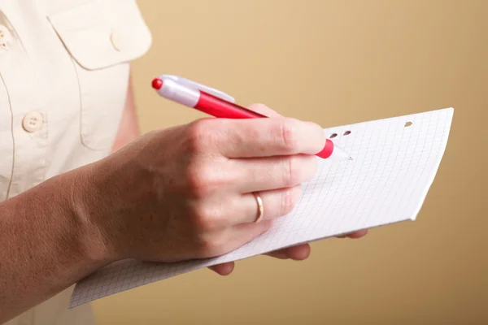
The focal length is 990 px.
Query: Do you think the gold ring at (259, 207) or the pen at (220, 106) is bigger in real life?
Result: pen
Query: How wide should I open the fingers to get around the white pen barrel? In centimeters, please.
Result: 1.0
Query: Estimate how far the notepad at (323, 199) lies from the gold ring at (259, 207) in the physical scene. In centimeters, please.
Result: 6.7
Query: i need the depth for the gold ring at (259, 207)
In centimeters, please.
Result: 61.8
